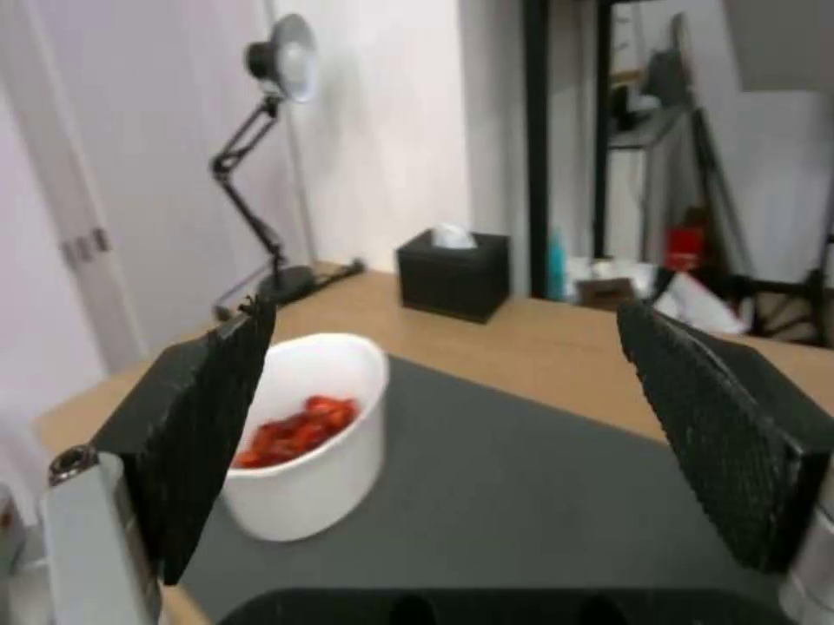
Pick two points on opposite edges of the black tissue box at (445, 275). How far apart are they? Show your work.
Physical span ~ 21.9 cm
Endpoints: (399, 272), (508, 280)
Span in the image = sqrt((508 - 399)**2 + (280 - 272)**2) = 109 px
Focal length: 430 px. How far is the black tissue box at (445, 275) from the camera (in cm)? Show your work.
Depth = focal length * physical span / span in the image = 430 * 21.9 / 109 = 86.4 cm
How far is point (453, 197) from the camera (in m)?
0.91
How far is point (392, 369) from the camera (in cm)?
71.8
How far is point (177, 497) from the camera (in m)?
0.08
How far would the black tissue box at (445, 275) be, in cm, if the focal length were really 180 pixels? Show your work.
Depth = focal length * physical span / span in the image = 180 * 21.9 / 109 = 36.2 cm
